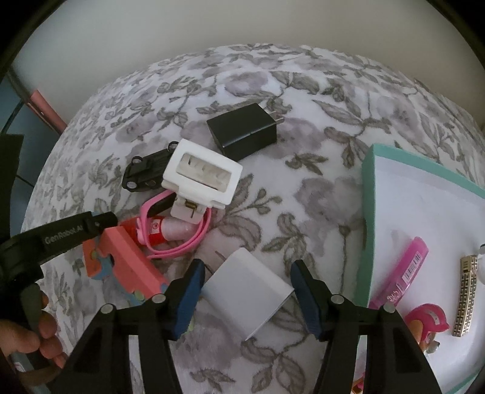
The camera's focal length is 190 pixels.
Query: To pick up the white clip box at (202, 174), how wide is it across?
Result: ~5.0 cm
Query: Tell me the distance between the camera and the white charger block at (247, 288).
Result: ~9.6 cm
